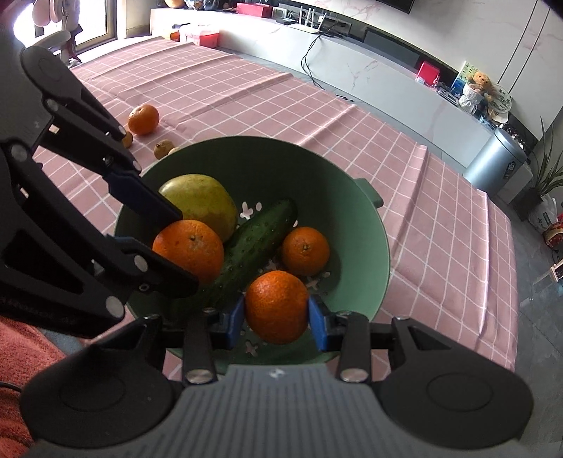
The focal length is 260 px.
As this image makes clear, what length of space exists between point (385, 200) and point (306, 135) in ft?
0.507

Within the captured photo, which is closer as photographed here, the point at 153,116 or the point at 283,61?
the point at 153,116

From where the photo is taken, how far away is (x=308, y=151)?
0.225 metres

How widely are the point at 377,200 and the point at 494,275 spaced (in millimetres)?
285

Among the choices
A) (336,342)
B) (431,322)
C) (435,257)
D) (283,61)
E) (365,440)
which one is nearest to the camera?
(365,440)

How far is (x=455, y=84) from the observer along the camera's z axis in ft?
3.877

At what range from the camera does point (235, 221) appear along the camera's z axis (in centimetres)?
19.7

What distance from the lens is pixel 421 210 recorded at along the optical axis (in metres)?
0.339

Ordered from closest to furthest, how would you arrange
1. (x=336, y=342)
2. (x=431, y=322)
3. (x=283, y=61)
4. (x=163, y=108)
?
(x=336, y=342) → (x=431, y=322) → (x=163, y=108) → (x=283, y=61)

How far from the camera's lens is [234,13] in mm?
1463

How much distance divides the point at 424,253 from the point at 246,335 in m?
0.234

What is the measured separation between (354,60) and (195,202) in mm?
1616

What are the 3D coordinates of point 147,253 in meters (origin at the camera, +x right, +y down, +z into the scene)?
(-0.053, 0.007, 0.097)

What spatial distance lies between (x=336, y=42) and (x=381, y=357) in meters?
1.705

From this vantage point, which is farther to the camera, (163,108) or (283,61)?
(283,61)

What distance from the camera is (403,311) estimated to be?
0.244 m

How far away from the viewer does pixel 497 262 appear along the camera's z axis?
31.9cm

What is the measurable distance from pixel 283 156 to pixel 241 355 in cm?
17.4

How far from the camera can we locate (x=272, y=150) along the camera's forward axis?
230 mm

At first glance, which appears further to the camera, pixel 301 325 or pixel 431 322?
pixel 431 322

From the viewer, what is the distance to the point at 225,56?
536 millimetres

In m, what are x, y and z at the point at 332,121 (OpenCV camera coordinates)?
(0.095, -0.201, 0.420)

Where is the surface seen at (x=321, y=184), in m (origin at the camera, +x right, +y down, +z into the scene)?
(0.039, -0.047, 0.234)
